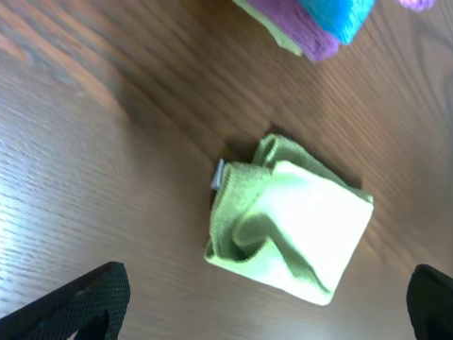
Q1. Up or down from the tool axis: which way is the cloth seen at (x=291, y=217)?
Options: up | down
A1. down

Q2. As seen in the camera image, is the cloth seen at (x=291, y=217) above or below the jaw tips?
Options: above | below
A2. above

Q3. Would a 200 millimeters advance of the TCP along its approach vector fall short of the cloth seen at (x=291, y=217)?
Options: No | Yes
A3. No

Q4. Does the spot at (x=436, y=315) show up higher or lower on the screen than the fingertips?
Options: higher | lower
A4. lower

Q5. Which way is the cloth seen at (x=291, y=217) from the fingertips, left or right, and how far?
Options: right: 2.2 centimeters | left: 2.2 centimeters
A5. right: 2.2 centimeters

